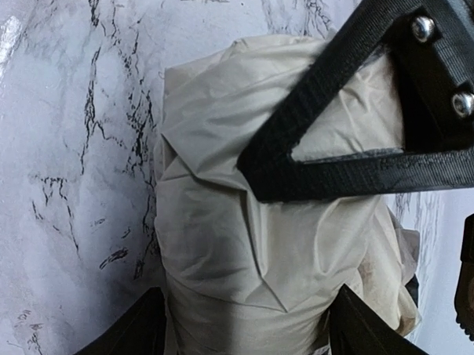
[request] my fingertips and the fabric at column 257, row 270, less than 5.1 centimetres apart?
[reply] yes
